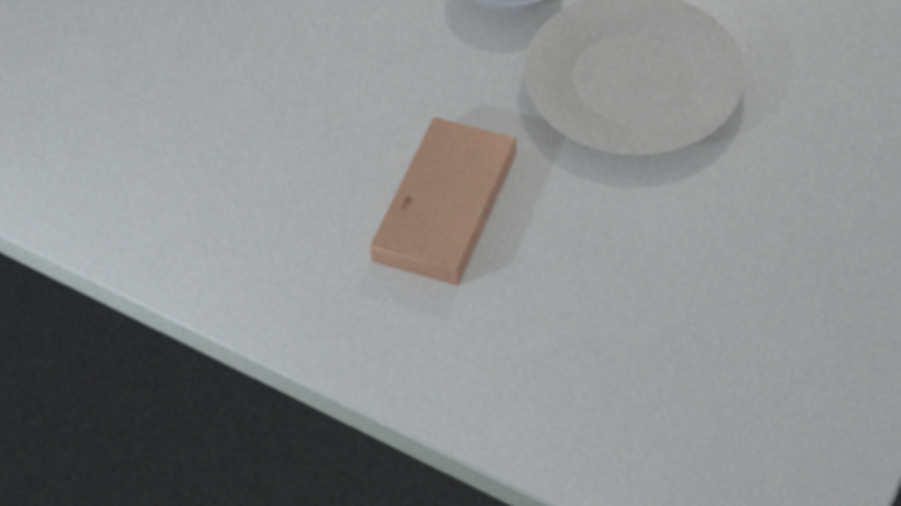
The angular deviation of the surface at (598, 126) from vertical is 70°.
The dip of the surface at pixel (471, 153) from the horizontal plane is 0°.
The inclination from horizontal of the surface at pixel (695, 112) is 20°.
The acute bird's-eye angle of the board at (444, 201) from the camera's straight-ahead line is 25°.
